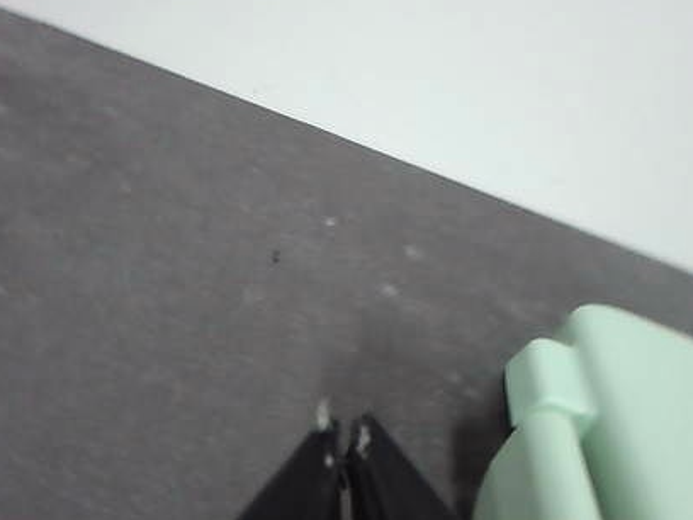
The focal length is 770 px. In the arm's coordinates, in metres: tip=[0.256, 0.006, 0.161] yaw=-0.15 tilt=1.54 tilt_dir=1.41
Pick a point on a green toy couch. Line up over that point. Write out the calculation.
Green toy couch: at (692, 503)
Spot straight below the gripper: below the image
Offset right in the image ≈ 0.134 m
Offset up in the image ≈ 0.086 m
Image right, in the arm's axes = (cos(yaw), sin(yaw)) = (cos(-0.15), sin(-0.15)) = (0.989, -0.149)
Image up, in the arm's axes = (-sin(yaw), cos(yaw)) = (0.149, 0.989)
Move = offset right × image right + offset up × image up = 0.134 × (0.989, -0.149) + 0.086 × (0.149, 0.989) = (0.145, 0.065) m
Goal = tip + move = (0.256, 0.006) + (0.145, 0.065) = (0.401, 0.071) m
Distance to move = √(0.145² + 0.065²) = 0.159 m
Lined up already (within 0.02 m)? 0.159 ≥ 0.02, so no
